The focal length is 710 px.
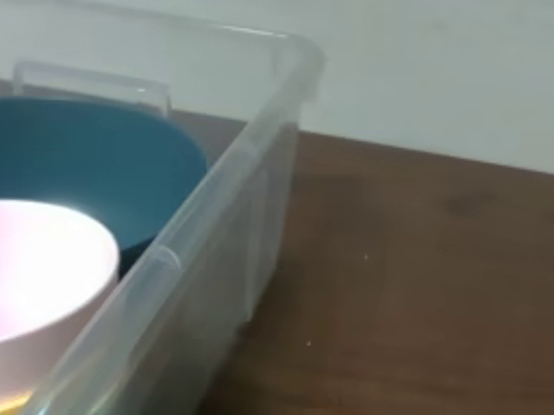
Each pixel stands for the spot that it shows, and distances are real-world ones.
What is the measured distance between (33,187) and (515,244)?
0.310 metres

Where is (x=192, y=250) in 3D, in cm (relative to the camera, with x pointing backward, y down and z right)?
(-21.4, 1.3, -2.4)

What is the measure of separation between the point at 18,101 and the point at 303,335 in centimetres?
18.9

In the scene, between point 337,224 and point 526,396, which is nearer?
point 526,396

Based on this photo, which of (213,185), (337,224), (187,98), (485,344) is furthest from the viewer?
(337,224)

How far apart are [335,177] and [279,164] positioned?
202 millimetres

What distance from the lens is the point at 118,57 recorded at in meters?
0.431

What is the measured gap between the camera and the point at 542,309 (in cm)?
41.5

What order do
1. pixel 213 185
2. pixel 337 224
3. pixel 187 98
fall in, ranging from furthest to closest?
pixel 337 224
pixel 187 98
pixel 213 185

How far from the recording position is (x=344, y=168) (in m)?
0.583

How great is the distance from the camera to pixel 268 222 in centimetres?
39.8

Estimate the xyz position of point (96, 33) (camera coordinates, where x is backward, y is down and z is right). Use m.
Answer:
(-0.427, -0.097, -0.098)

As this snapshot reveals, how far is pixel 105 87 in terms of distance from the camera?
1.448 ft

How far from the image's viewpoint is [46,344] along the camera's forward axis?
19.1 centimetres

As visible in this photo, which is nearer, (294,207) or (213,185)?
(213,185)

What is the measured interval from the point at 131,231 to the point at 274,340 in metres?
0.094

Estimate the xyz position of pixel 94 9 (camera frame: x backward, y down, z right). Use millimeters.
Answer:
(-423, -110, -98)

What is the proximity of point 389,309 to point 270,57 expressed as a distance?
0.529 feet

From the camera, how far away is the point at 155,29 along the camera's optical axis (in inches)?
16.57

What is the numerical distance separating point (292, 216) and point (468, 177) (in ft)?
0.558

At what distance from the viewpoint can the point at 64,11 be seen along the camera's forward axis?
426 mm

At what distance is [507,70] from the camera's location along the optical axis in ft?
1.869

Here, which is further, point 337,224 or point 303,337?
point 337,224
